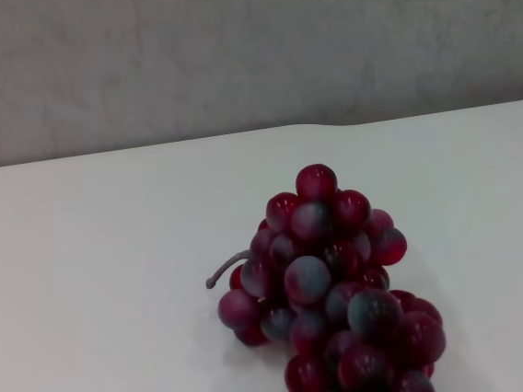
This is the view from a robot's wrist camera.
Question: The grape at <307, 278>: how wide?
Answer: About 1.7 cm.

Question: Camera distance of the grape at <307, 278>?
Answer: About 21.4 cm.

